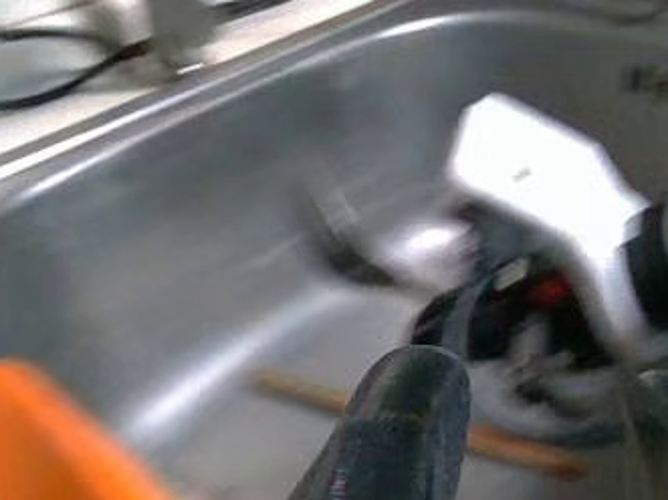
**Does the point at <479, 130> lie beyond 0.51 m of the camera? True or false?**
False.

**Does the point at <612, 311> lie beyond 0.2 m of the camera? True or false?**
True.

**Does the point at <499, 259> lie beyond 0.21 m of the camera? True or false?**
True.

